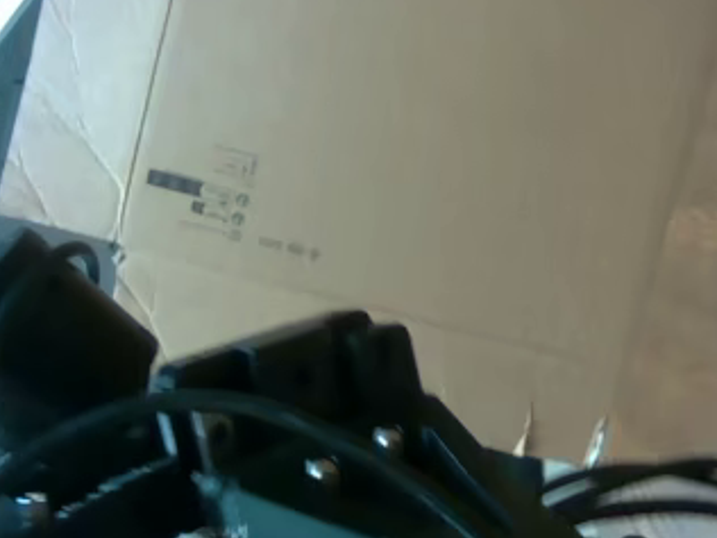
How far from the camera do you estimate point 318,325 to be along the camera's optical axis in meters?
0.207

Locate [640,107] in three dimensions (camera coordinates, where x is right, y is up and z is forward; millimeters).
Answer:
(366, 208, 927)

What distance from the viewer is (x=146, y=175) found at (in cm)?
98.5

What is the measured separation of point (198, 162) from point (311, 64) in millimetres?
192

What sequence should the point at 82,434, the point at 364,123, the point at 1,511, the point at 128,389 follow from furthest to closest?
the point at 364,123 > the point at 128,389 > the point at 82,434 > the point at 1,511

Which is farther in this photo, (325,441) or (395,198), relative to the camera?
(395,198)

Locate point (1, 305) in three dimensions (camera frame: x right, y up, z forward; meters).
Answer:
(-0.102, -0.011, 0.223)

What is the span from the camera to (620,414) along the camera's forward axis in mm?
917

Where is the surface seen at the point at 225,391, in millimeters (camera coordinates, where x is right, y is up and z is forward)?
(-33, -31, 189)

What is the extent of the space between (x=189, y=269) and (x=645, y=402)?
1.974 ft

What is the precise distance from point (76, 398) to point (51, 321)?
2.5 cm

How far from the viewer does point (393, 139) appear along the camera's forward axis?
0.959 m

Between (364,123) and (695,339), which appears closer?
(695,339)

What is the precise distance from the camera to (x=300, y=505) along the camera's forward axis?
0.163m

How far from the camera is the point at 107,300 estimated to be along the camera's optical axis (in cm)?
25.2

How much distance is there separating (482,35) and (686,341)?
0.454 metres

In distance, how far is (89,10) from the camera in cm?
98.6

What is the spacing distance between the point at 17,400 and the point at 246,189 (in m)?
0.766

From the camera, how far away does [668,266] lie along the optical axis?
88.2 centimetres

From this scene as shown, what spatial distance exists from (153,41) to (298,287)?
0.361 m

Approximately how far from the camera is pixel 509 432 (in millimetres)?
988

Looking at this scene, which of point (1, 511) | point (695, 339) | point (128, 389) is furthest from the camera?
point (695, 339)
